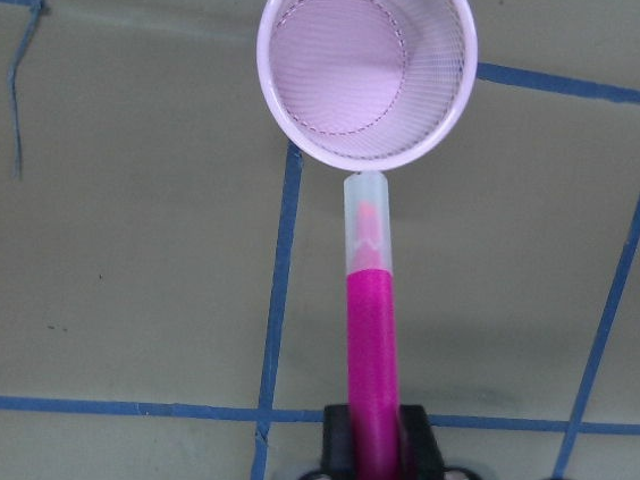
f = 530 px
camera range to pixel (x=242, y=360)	0.354 metres
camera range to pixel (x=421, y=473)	0.112 metres
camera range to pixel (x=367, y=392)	0.146 metres
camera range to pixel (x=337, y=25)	0.294 metres
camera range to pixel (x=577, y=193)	0.345 metres
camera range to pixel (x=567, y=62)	0.319 metres
